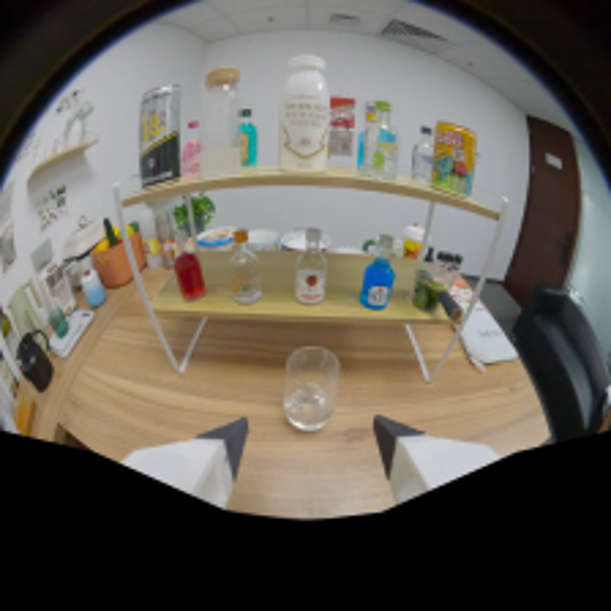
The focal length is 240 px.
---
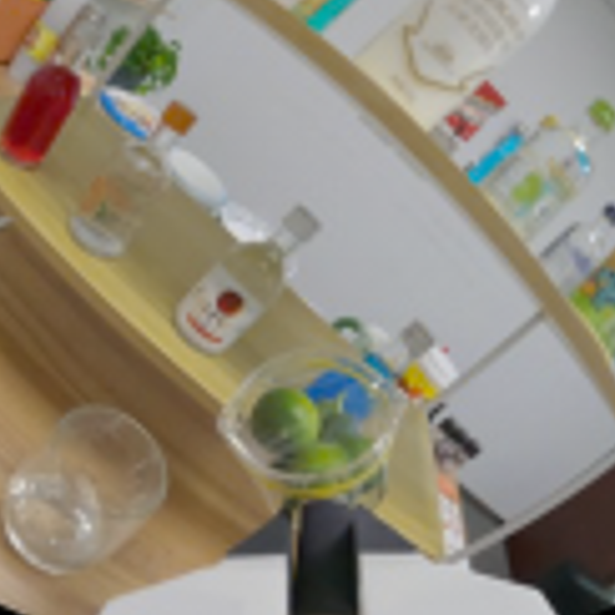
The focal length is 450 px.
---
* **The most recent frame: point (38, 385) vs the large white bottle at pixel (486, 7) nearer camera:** the large white bottle at pixel (486, 7)
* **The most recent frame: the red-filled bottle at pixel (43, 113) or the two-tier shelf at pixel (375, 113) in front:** the two-tier shelf
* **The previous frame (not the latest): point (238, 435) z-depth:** 108 mm
